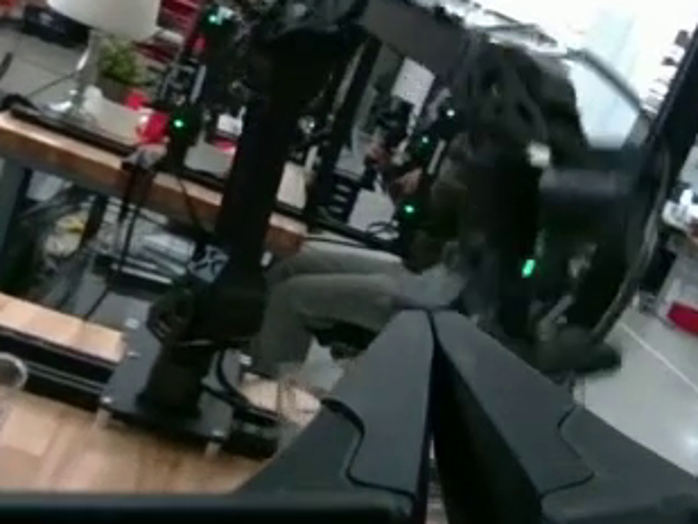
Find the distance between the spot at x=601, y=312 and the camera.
47.8 centimeters

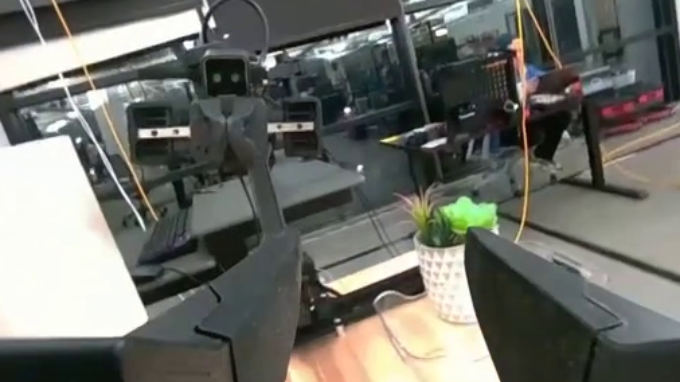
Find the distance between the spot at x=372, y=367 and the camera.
64.4 centimeters

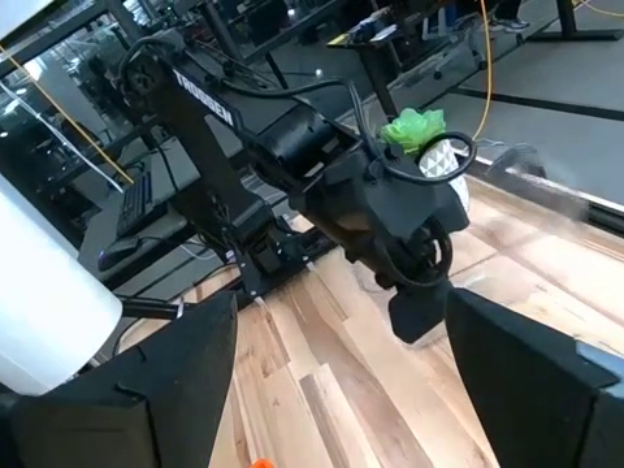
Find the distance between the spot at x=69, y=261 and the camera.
52.6 centimeters

